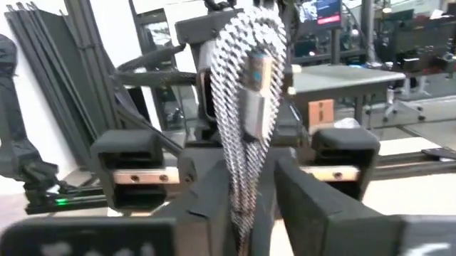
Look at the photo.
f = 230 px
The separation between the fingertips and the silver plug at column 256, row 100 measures 4.0 centimetres.
